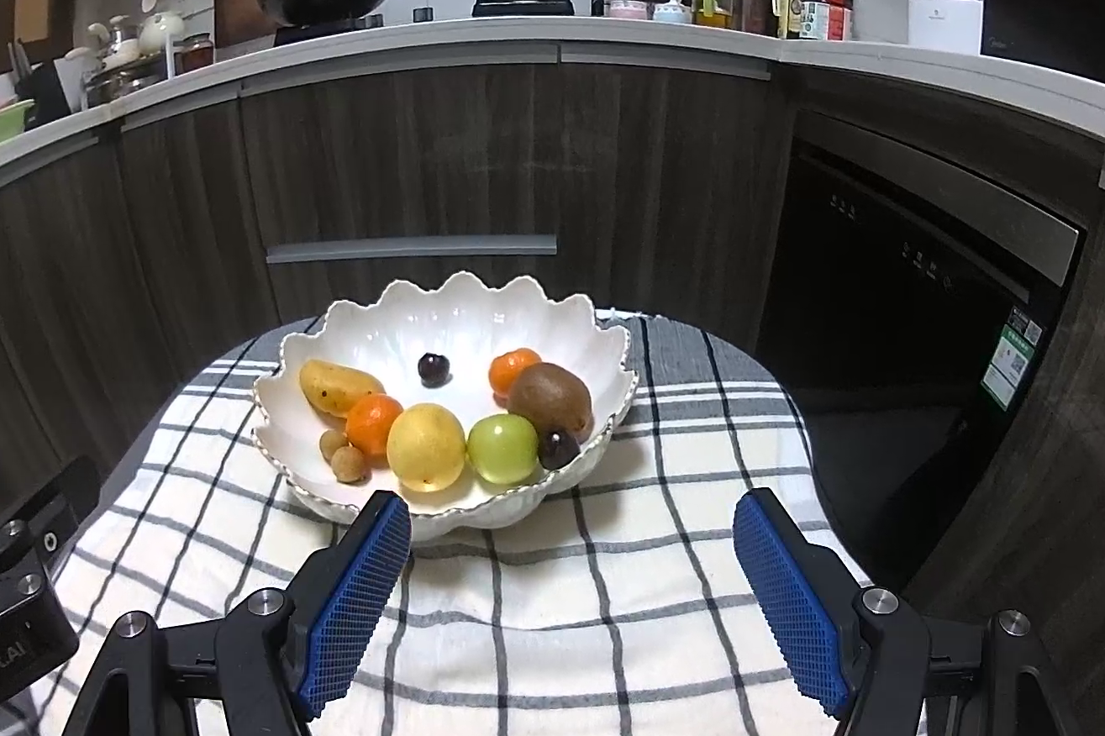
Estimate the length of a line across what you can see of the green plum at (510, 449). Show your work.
True span: about 4.5 cm
Edge pixels: (467, 449), (537, 449)
Apparent span = 537 - 467 = 70 px
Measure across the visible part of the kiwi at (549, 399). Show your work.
True span: about 6.0 cm
Edge pixels: (514, 381), (590, 420)
Apparent span = sqrt((590 - 514)^2 + (420 - 381)^2) = 85 px
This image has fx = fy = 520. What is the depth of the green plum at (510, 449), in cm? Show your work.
Distance from the camera = focal length * true span / apparent span = 520 * 4.5 / 70 = 33.4 cm
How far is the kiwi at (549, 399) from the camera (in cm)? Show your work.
Distance from the camera = focal length * true span / apparent span = 520 * 6.0 / 85 = 36.7 cm
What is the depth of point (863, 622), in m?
0.067
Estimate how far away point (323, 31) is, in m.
0.847
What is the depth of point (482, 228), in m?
0.894
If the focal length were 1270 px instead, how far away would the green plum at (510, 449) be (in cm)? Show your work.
Distance from the camera = focal length * true span / apparent span = 1270 * 4.5 / 70 = 81.6 cm
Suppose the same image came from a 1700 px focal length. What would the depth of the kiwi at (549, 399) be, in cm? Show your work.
Distance from the camera = focal length * true span / apparent span = 1700 * 6.0 / 85 = 120.0 cm
